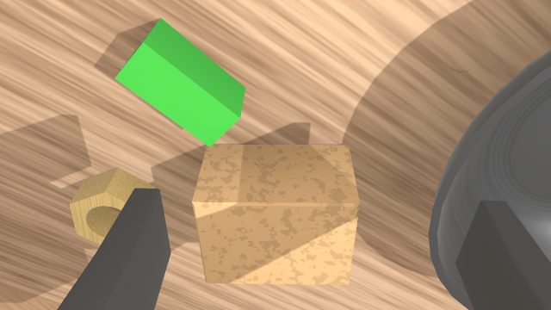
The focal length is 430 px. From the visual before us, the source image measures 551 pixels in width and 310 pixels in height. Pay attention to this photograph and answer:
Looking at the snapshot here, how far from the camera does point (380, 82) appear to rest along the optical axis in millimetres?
166

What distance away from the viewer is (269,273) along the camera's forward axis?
177mm

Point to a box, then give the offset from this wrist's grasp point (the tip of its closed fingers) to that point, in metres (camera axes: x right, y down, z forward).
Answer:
(276,213), offset (-0.010, 0.002, 0.044)

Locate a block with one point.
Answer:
(183, 83)

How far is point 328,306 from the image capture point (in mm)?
252

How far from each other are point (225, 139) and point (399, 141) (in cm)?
7.3

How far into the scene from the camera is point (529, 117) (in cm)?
16.9

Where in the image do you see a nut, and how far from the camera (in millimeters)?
(102, 194), 181 millimeters

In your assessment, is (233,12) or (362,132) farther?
(362,132)

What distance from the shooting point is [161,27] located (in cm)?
14.9

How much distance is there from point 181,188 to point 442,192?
4.53 inches

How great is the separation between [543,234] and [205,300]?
0.586 feet

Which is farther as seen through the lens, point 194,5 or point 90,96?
point 90,96

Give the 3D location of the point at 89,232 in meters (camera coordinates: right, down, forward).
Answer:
(-0.084, 0.035, 0.195)

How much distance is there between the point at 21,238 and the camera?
224 millimetres

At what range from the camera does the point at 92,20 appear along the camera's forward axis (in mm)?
154

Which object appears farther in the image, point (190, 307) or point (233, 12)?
point (190, 307)

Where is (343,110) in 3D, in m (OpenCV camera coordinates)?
(0.028, -0.018, 0.174)

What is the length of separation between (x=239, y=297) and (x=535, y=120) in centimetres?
17.5

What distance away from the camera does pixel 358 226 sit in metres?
0.21
